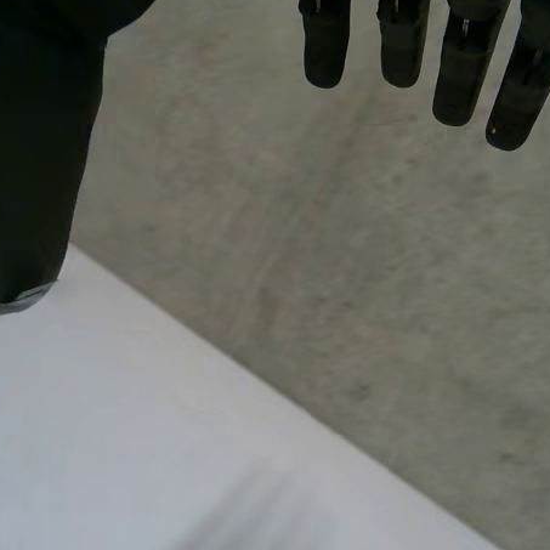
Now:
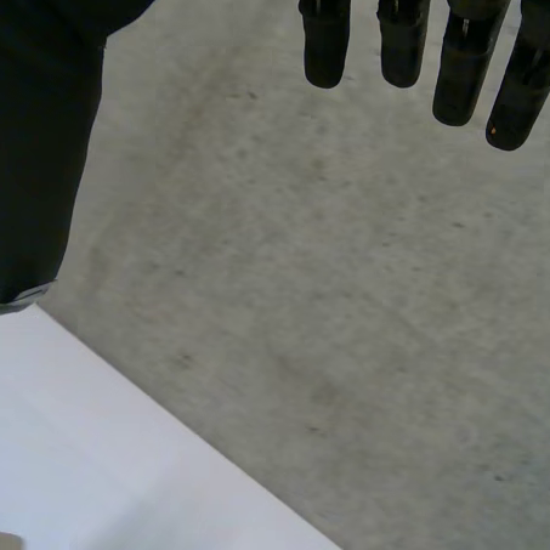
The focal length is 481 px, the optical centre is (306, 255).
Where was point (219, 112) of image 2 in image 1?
[370, 141]
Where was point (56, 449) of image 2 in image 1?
[272, 488]
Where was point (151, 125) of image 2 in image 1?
[304, 164]
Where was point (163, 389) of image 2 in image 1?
[343, 421]
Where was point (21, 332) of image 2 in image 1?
[210, 374]
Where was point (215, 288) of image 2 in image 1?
[386, 316]
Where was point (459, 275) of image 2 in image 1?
out of view
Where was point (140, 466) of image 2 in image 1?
[346, 502]
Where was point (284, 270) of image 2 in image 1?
[457, 290]
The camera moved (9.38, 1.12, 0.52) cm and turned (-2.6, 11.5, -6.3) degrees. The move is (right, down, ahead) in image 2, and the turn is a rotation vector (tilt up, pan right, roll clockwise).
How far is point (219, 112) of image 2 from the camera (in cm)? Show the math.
Same point in image 1: (370, 141)
Lens distortion: small
With the camera's turn undone = (370, 141) rotated by (2.6, -11.5, 6.3) degrees = (287, 121)
Shift in x = 287 - 219 = 68 px
Pixels from centre = 287 - 306 = -19 px
Depth = (focal length * move right - pixels from centre * move ahead) / shift = (481 * 9.38 - (-19) * 0.52) / 68 = (4511.78 - (-9.88)) / 68 = 4521.66 / 68 = 66.5 cm
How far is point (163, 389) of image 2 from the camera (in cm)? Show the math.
Same point in image 1: (343, 421)
Lens distortion: small
With the camera's turn undone = (343, 421) rotated by (2.6, -11.5, 6.3) degrees = (229, 396)
Shift in x = 229 - 163 = 66 px
Pixels from centre = 229 - 306 = -77 px
Depth = (focal length * move right - pixels from centre * move ahead) / shift = (481 * 9.38 - (-77) * 0.52) / 66 = (4511.78 - (-40.04)) / 66 = 4551.82 / 66 = 69.0 cm
